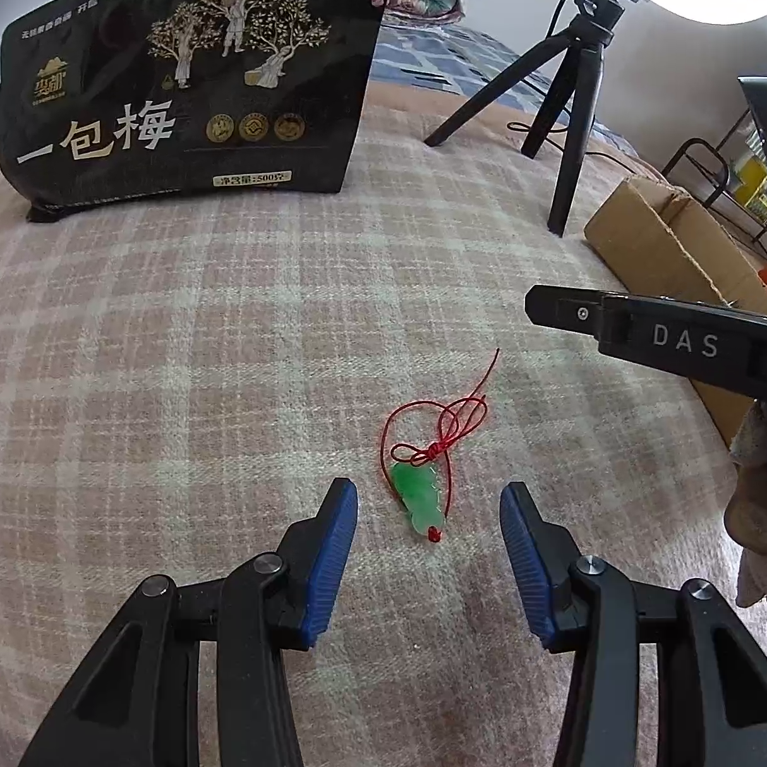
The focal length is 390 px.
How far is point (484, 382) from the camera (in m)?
0.18
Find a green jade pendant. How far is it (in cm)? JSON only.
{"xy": [414, 484], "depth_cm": 14.4}
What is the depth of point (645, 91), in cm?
122.8
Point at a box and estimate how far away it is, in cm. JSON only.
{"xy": [660, 241], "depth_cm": 21.0}
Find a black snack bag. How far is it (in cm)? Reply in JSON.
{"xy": [239, 107], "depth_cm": 14.6}
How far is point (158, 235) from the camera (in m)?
0.16
